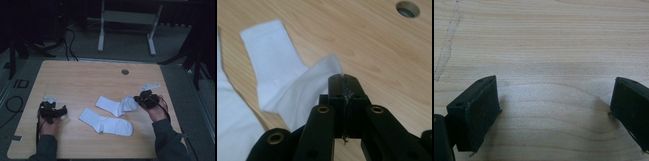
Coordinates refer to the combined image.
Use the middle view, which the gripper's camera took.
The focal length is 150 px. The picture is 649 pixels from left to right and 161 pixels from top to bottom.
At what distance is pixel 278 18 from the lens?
26.8 centimetres

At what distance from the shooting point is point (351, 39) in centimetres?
25.6

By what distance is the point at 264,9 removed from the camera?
275mm

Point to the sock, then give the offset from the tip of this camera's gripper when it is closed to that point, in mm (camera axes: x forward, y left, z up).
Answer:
[286,80], offset (105, 68, 6)

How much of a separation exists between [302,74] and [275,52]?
6.1cm

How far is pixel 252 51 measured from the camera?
0.773ft

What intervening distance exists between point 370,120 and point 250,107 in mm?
182

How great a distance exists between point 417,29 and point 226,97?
0.342 m

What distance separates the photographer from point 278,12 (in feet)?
0.898

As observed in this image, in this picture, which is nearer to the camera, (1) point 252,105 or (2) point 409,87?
(1) point 252,105

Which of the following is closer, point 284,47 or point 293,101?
point 293,101

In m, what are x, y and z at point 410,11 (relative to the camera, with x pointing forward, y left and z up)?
(0.301, -0.181, 0.145)

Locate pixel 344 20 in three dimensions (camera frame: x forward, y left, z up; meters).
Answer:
(0.273, -0.037, 0.113)

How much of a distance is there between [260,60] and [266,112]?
0.084 meters

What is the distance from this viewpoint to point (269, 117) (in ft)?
0.640

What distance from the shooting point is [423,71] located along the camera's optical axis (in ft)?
0.775

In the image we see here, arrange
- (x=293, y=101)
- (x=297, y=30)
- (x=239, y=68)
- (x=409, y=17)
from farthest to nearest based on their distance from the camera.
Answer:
(x=409, y=17), (x=297, y=30), (x=239, y=68), (x=293, y=101)

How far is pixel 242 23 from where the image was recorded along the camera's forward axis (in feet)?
0.849
